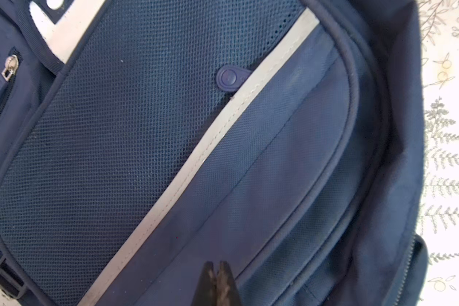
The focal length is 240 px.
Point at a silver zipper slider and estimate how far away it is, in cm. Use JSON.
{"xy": [12, 60], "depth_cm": 18.2}
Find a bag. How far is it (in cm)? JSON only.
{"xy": [151, 86], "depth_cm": 13.4}
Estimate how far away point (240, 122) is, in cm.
12.0
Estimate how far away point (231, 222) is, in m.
0.12
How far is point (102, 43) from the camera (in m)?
0.14
